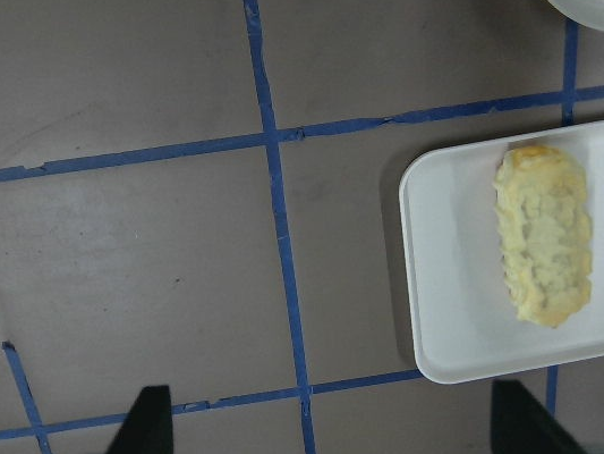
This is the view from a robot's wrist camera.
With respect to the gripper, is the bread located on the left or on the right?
Easy: right.
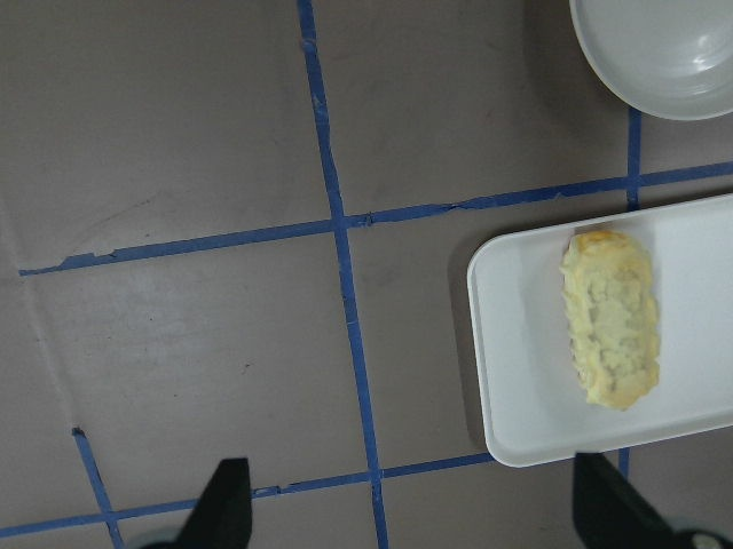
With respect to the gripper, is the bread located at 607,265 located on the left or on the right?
Easy: right.
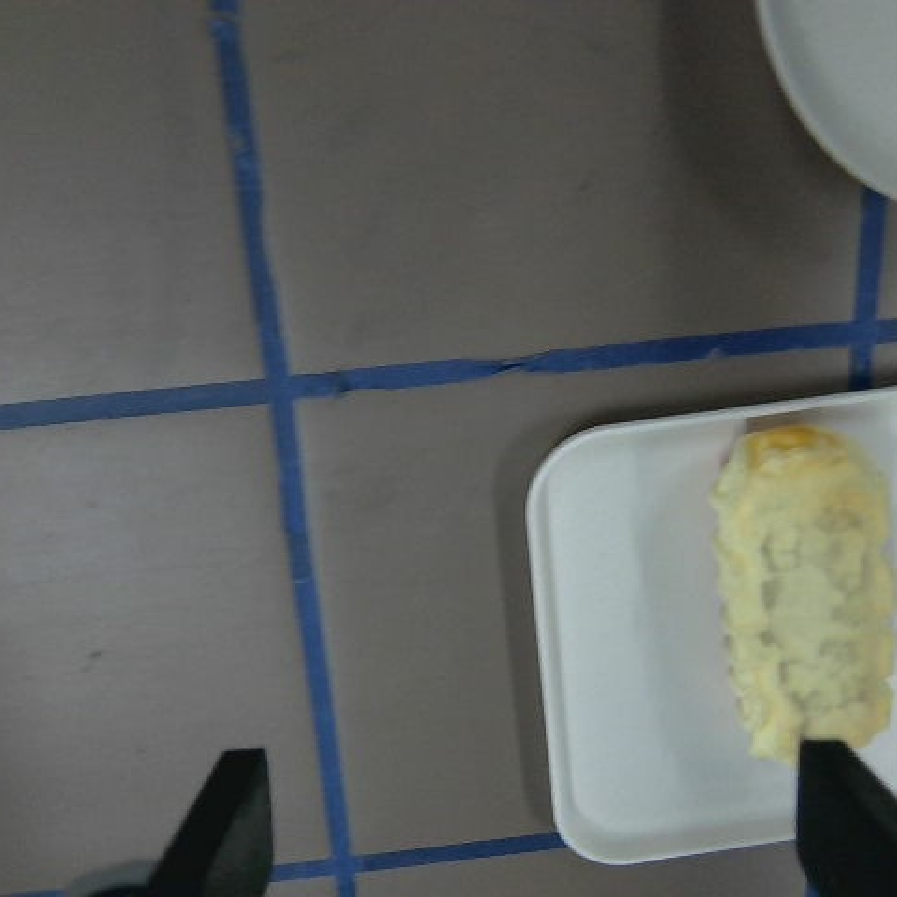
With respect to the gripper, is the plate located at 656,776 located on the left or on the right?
Easy: right.
